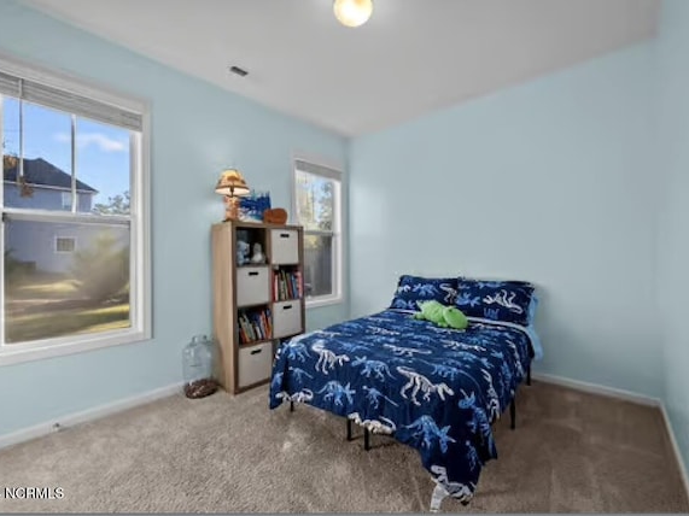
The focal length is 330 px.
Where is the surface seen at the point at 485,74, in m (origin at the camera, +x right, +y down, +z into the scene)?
(1.19, -1.55, 2.79)

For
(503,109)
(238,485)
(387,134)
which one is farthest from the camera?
(387,134)

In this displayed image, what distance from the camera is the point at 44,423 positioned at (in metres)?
2.03

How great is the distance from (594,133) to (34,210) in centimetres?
401

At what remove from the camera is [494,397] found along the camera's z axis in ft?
5.54

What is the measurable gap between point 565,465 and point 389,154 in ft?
10.6

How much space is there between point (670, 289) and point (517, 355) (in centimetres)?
92

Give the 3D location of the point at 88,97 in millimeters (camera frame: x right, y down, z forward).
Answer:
(-1733, -1089, 2212)

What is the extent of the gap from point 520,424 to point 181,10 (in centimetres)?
337

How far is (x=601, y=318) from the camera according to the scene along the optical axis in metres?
2.60

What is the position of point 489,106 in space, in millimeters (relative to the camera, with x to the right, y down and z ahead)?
(1374, -1437, 3141)

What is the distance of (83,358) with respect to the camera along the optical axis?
2.20m

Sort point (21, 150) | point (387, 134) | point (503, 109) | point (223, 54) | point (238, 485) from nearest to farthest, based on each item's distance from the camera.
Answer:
point (238, 485) < point (21, 150) < point (223, 54) < point (503, 109) < point (387, 134)

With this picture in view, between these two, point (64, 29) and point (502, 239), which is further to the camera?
point (502, 239)

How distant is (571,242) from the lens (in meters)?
2.71

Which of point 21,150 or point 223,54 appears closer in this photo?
point 21,150

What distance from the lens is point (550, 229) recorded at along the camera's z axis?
9.23ft

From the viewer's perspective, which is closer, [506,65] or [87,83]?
[87,83]

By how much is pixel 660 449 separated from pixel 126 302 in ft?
11.7

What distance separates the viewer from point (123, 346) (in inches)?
94.3

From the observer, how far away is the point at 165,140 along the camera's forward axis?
261 centimetres

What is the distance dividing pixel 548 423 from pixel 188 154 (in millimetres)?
3326

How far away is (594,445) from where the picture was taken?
1.91 metres
